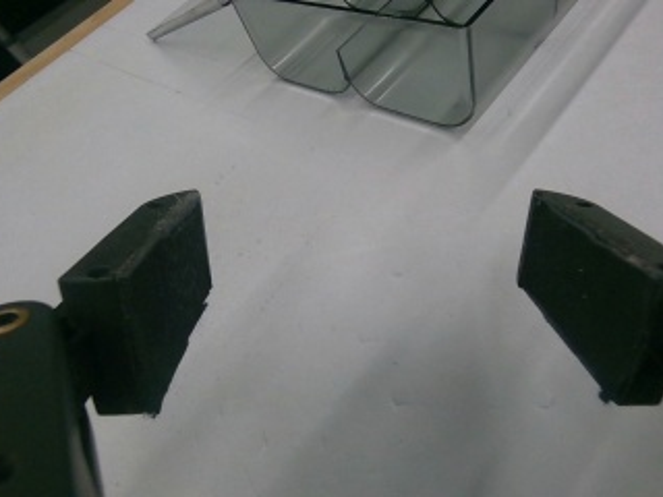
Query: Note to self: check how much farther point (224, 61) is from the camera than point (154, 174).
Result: 1.7 inches
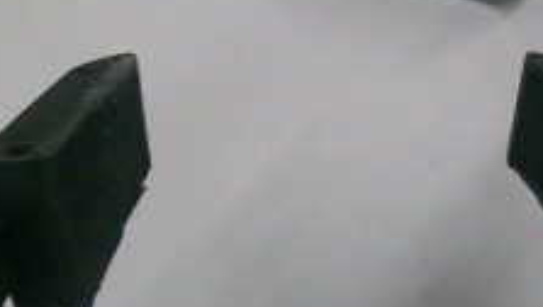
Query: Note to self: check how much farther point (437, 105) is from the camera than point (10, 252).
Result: 3.4 inches
